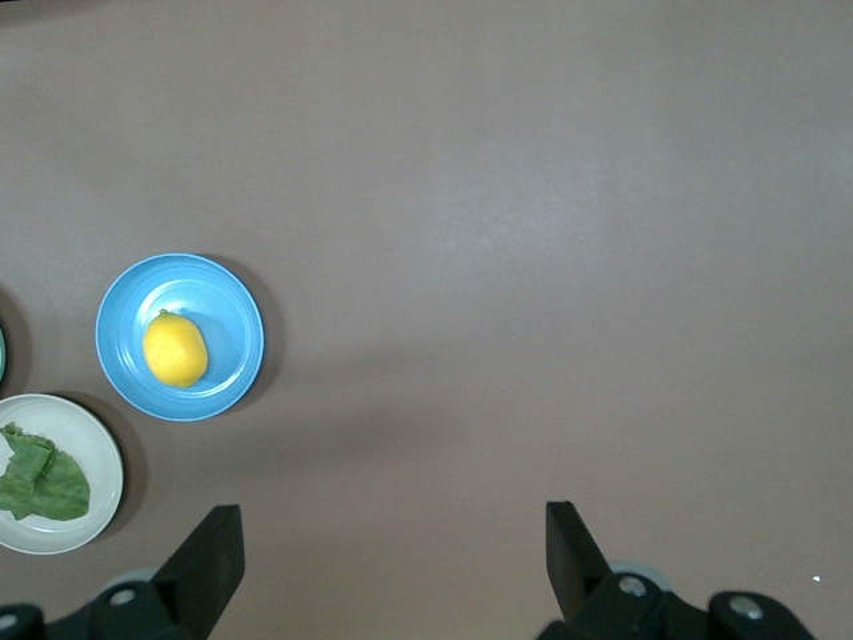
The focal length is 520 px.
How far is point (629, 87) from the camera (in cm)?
59.6
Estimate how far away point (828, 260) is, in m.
0.61
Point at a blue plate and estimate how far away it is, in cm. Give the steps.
Pixel: (188, 286)
Opposite edges: (96, 337), (263, 337)
Size in pixels = 263 − 96 = 167 px
Physical size ≈ 19.6 cm
Depth = focal length × physical size ÷ size in pixels = 520 × 19.6 ÷ 167 = 61.0 cm
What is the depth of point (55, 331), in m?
0.62
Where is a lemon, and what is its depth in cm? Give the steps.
Pixel: (173, 346)
Opposite edges: (144, 335), (206, 366)
Size in pixels = √((206 − 144)² + (366 − 335)²) = 69 px
Physical size ≈ 7.3 cm
Depth = focal length × physical size ÷ size in pixels = 520 × 7.3 ÷ 69 = 55.0 cm
